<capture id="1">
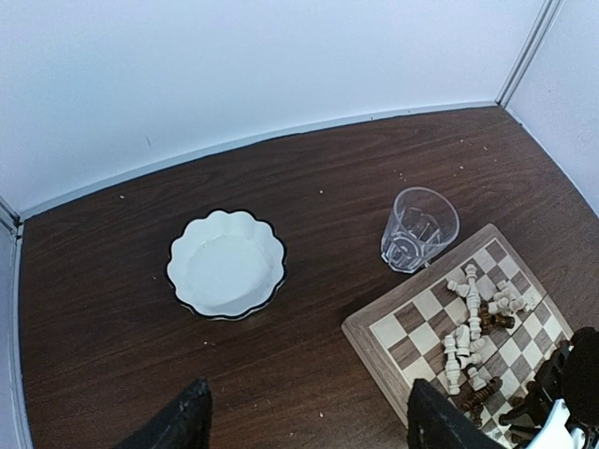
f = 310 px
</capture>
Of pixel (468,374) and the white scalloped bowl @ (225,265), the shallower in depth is pixel (468,374).
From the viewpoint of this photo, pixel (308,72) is 469 mm away.
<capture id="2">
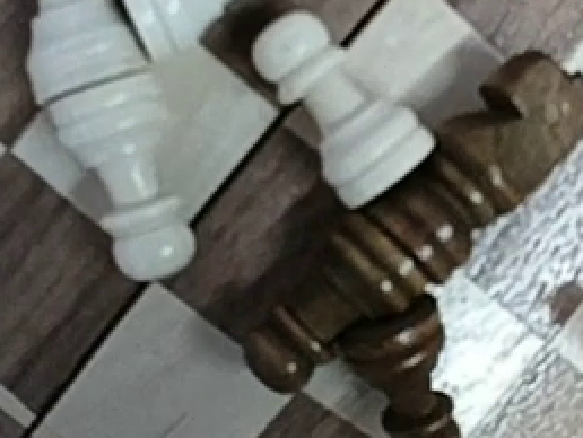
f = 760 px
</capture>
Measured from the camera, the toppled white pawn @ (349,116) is 103 mm away.
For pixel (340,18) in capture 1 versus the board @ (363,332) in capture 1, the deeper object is pixel (340,18) in capture 1.
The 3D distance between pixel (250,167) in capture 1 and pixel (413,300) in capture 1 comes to 309 mm.
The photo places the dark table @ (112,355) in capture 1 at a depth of 309 mm.
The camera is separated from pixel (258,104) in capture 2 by 112 mm.
